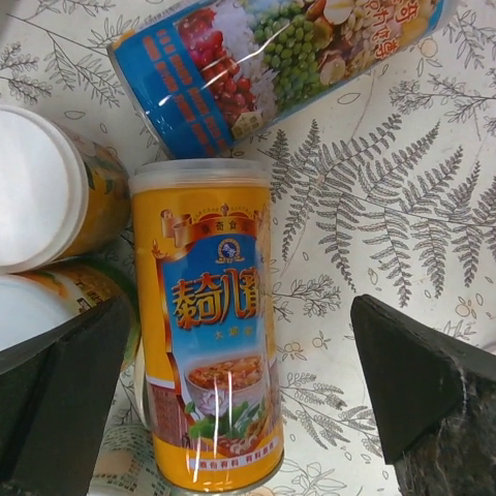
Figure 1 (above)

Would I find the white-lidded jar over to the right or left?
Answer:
left
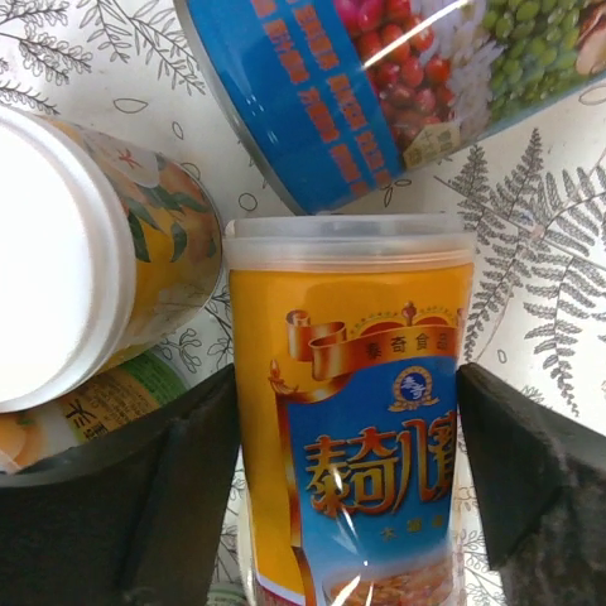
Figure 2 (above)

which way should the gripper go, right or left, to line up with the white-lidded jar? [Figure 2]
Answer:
left
